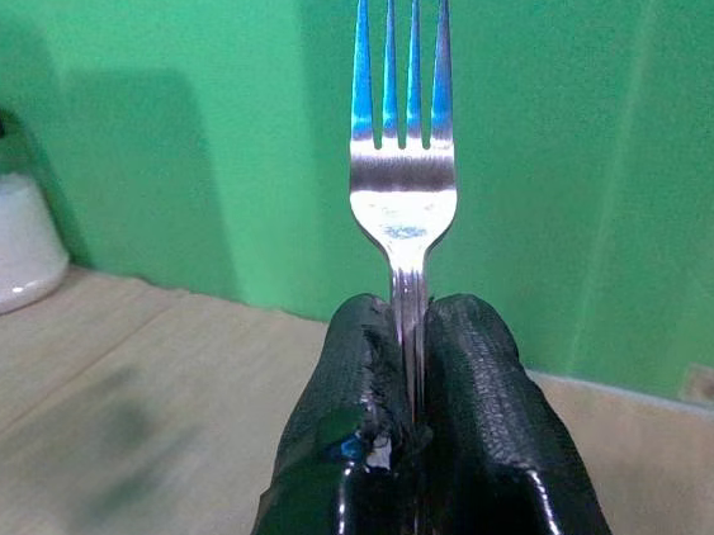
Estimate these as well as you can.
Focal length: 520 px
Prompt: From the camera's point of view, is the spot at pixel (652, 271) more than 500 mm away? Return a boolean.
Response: False

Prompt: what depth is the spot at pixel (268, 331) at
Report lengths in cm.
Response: 39.7 cm.

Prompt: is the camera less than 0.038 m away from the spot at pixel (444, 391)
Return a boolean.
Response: False

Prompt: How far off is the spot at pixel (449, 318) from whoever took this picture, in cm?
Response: 8.4 cm.

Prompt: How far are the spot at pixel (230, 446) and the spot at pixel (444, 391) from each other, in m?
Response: 0.266 m.

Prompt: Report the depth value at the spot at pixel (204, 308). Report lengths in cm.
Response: 43.0 cm.

